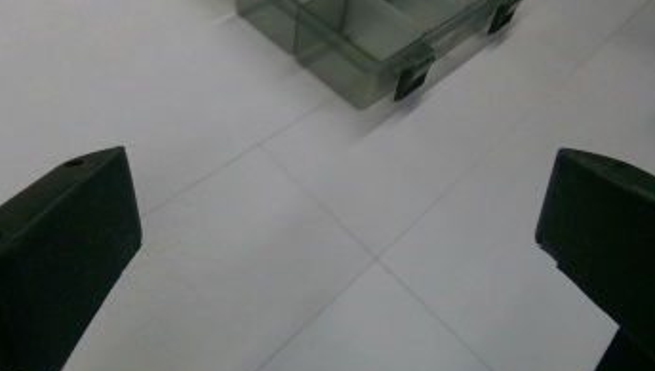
Please report the distance between the lens and the box at (383,27). Use centimetres. Roughly is fine. Number only. -> 27
Let me know the depth of pixel (351,143). Use centimetres. Roughly is fine. Number only. -> 25
Please report the distance between the lens and pixel (648,130). Use centimetres. Roughly is fine. Number only. -> 30
The box at (383,27) from pixel (61,242), distance (centimetres)? Roughly is fine. Number only. -> 25
